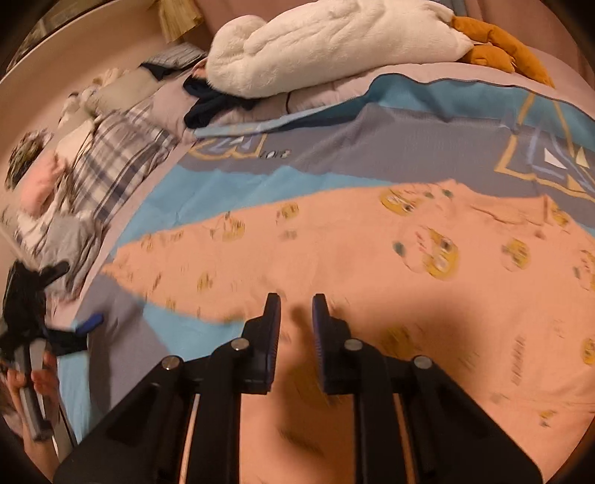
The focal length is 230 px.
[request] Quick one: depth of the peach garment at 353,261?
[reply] about 14.8 centimetres
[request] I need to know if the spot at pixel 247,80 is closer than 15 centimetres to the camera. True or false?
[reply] false
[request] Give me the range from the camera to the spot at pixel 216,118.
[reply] about 45.6 centimetres
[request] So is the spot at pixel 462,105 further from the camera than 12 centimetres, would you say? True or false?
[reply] true
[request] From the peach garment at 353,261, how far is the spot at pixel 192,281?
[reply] about 14.9 centimetres
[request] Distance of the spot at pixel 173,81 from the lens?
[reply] about 51.6 centimetres
